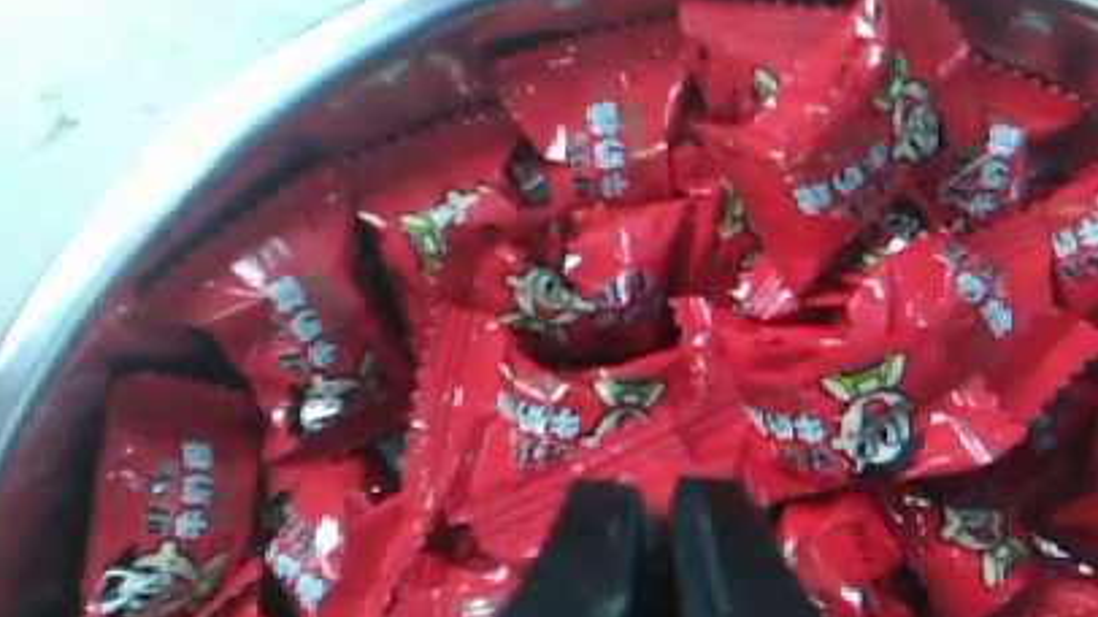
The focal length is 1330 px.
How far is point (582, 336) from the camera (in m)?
0.184
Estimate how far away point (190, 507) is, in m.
0.186
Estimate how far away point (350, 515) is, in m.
0.187
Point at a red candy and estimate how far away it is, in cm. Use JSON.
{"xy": [177, 458], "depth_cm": 18.8}
